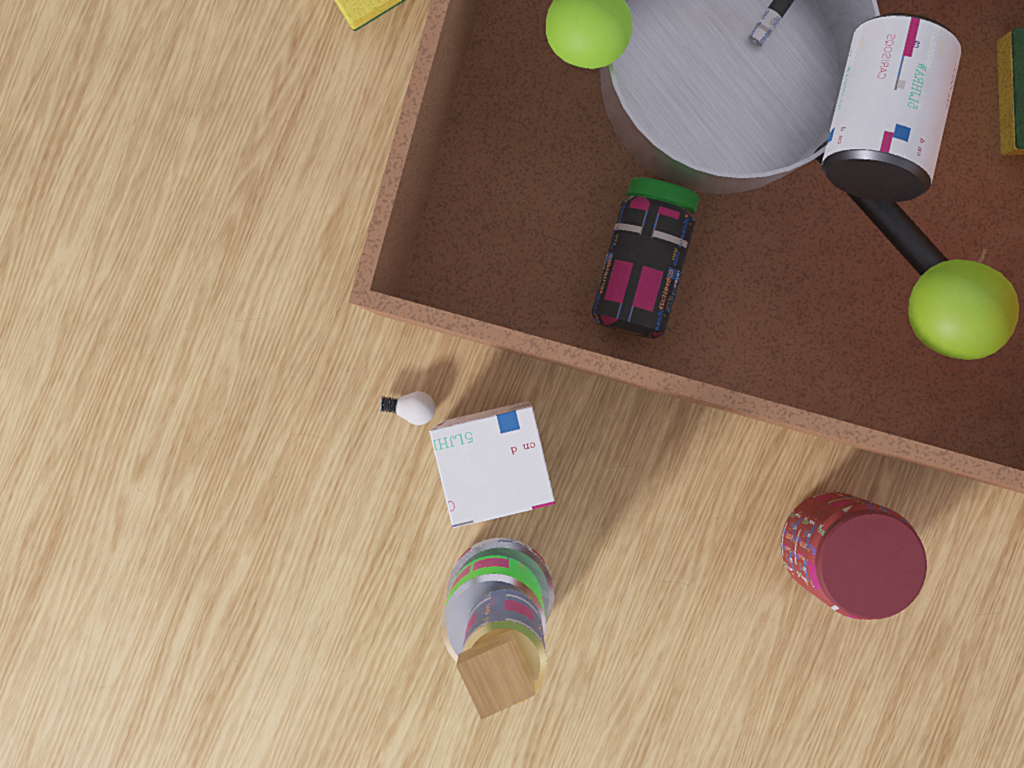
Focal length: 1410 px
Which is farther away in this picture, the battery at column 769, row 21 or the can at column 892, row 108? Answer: the battery
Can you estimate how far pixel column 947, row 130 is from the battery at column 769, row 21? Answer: ~0.170 m
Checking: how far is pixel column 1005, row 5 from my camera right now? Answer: ~1.137 m
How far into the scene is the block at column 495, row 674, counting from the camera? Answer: ~0.829 m
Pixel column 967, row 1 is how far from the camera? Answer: ~1.137 m
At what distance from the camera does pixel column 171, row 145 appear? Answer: ~1.140 m
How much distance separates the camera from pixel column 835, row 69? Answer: ~1.133 m
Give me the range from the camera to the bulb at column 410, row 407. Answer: ~1.117 m
